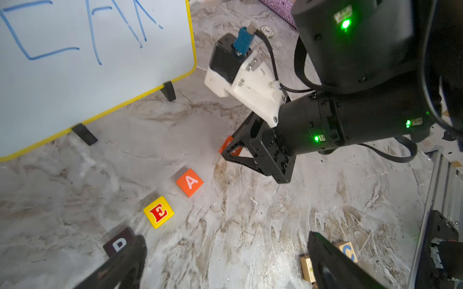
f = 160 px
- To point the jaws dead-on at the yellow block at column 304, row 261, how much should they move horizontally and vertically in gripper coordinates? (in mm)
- 118 mm right, 172 mm down
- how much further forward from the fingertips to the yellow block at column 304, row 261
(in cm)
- 9.1 cm
